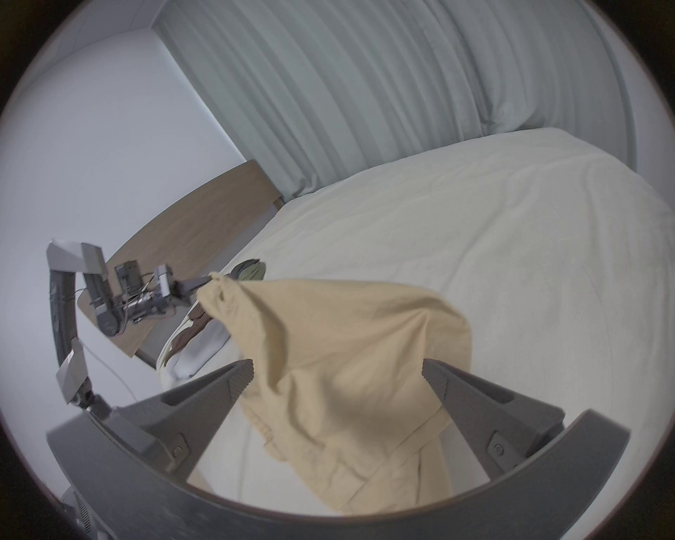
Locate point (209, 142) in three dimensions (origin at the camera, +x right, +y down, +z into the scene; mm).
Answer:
(-956, -957, 1014)

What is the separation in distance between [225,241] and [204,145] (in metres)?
0.781

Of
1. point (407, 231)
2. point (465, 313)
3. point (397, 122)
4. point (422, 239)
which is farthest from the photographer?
point (397, 122)

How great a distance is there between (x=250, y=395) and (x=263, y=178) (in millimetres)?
1480

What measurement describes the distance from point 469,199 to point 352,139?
0.944m

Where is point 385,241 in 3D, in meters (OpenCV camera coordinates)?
(0.108, -0.065, 0.402)

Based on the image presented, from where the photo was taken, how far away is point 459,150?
64.7 cm

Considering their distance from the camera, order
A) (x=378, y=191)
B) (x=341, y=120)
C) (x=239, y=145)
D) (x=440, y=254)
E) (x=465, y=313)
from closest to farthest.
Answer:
1. (x=465, y=313)
2. (x=440, y=254)
3. (x=378, y=191)
4. (x=341, y=120)
5. (x=239, y=145)

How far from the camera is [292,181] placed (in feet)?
4.262

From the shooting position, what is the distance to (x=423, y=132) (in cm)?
83.5

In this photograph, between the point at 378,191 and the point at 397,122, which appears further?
the point at 397,122

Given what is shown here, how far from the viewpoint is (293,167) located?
1.224 m

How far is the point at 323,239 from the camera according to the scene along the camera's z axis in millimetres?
569

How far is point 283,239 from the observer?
2.545 feet

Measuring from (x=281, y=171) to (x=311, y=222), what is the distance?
79.7 cm

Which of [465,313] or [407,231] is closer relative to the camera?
[465,313]

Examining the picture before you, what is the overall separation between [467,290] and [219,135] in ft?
5.824

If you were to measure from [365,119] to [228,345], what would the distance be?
4.107ft

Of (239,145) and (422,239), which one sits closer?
(422,239)

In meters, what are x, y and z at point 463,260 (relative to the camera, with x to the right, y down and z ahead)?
(0.199, -0.015, 0.252)

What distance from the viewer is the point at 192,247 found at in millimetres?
860

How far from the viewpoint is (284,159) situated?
118.8cm

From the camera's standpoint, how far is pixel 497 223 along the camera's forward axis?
0.264 m
